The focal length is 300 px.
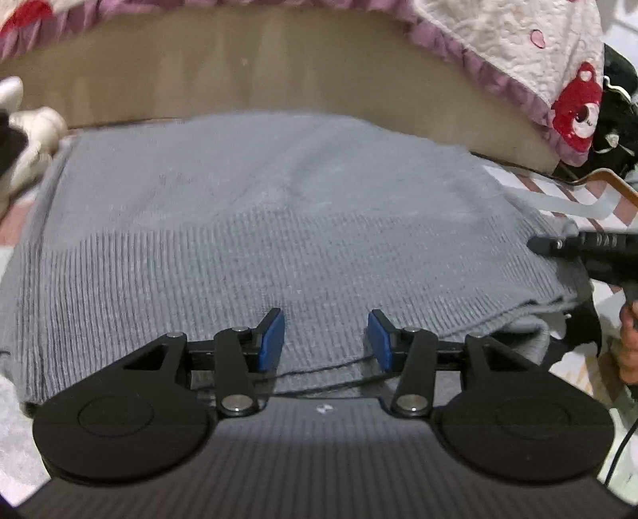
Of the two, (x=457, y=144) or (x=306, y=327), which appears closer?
(x=306, y=327)

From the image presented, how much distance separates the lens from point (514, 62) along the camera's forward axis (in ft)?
1.18

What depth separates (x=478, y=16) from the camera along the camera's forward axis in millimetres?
314

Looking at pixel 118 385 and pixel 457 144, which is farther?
pixel 457 144

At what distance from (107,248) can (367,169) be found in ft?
0.77

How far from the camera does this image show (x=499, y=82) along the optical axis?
0.39 m

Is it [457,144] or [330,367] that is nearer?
[330,367]

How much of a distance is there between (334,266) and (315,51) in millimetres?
334

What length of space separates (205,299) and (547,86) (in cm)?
63.6

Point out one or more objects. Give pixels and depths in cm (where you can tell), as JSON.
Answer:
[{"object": "grey knit sweater", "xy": [299, 224], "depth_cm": 20.7}, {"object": "white plush toy", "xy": [28, 136]}, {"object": "white quilt", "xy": [518, 52], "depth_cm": 34.7}]

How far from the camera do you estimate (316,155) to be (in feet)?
0.89

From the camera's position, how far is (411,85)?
0.41 metres

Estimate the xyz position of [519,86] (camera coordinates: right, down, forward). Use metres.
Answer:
(0.349, -0.288, 0.380)

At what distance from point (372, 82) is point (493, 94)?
228 mm

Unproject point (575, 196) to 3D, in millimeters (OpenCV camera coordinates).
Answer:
(700, -146, 588)

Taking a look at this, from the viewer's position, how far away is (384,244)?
214 millimetres

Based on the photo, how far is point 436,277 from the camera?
0.20m

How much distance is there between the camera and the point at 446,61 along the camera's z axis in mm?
381
